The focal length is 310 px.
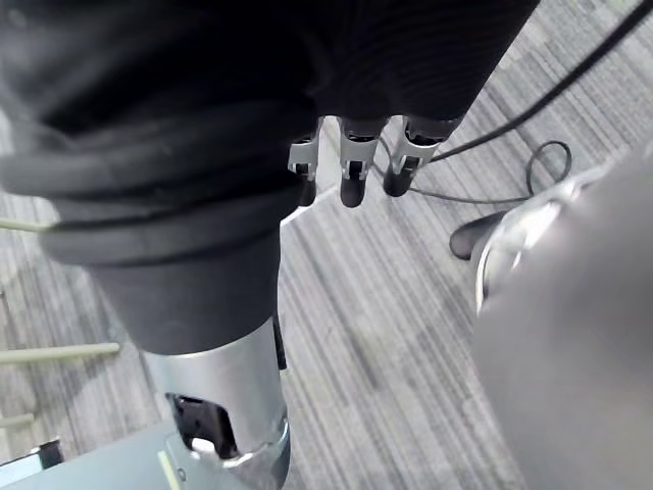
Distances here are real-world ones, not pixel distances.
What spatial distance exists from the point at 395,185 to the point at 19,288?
127.8 centimetres

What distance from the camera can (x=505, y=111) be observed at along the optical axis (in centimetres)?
52.9

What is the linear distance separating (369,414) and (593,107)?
62.9cm

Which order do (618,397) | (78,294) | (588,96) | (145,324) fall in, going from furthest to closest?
(78,294), (588,96), (618,397), (145,324)

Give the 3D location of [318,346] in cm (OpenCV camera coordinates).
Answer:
(0.2, 18.0, 61.2)

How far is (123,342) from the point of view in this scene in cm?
79.7

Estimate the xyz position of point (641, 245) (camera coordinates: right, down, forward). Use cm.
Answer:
(13.8, -0.4, 13.0)

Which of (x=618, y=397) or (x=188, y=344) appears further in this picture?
(x=618, y=397)

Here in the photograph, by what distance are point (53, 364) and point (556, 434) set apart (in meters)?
1.205

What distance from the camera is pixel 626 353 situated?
0.124 meters

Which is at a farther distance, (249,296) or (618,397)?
(618,397)

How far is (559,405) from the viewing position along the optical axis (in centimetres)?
15.2

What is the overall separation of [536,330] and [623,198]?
3.11 inches

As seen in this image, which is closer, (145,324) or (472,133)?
(145,324)

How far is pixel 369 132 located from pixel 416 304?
0.474m

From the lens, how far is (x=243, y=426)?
0.237ft

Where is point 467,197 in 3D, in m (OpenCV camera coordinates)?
(0.261, -0.102, 0.538)

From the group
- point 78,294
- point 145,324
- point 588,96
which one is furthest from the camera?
point 78,294

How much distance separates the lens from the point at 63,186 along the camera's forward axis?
4.6 centimetres

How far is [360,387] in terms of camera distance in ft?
1.876

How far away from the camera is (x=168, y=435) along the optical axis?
562mm

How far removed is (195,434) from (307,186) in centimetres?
10.8

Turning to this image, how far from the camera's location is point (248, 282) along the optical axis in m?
0.062
